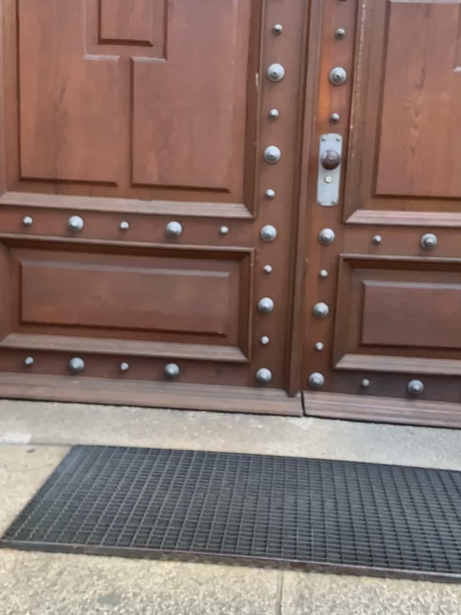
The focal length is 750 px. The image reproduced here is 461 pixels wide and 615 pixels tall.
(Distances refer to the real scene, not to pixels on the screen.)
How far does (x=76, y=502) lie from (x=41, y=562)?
0.31 metres

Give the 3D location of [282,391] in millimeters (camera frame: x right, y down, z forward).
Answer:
(215, 346, 3107)

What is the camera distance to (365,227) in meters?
2.97

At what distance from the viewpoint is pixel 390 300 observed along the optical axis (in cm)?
302

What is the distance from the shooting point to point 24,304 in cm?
316

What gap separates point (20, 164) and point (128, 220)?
1.61ft

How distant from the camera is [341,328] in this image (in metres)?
3.06

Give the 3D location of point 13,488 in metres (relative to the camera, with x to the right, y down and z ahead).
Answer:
(-0.67, 0.56, 2.33)

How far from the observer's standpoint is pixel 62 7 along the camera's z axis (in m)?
2.92

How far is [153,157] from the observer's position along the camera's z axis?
299 centimetres

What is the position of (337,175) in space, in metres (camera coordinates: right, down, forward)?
(0.42, -0.52, 2.95)

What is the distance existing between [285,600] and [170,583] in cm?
29

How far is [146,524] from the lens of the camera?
6.94 ft

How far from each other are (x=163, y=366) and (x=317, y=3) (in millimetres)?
1569

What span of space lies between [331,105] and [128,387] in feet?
4.59

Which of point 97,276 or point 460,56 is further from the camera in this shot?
point 97,276

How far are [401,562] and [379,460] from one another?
656 mm

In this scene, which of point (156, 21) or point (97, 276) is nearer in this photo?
point (156, 21)

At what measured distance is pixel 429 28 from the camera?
9.26 feet

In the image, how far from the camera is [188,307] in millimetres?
3107
